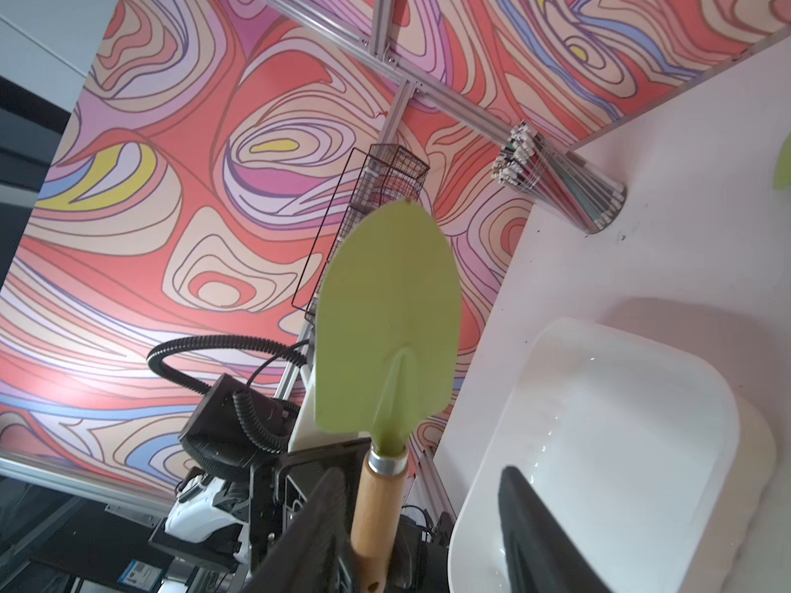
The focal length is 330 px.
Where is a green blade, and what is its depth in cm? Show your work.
Location: (391, 297)
Opposite edges: (373, 440), (403, 201)
Span in pixels = sqrt((403 - 373)^2 + (440 - 201)^2) = 241 px
Real span ≈ 9.8 cm
Depth = focal length * real span / span in pixels = 330 * 9.8 / 241 = 13.4 cm
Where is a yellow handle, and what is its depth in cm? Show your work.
Location: (372, 520)
Opposite edges: (353, 521), (396, 528)
Span in pixels = sqrt((396 - 353)^2 + (528 - 521)^2) = 44 px
Real span ≈ 2.0 cm
Depth = focal length * real span / span in pixels = 330 * 2.0 / 44 = 15.0 cm
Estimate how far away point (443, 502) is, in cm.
62.7
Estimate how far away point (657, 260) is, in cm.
39.7
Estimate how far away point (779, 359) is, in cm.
25.8
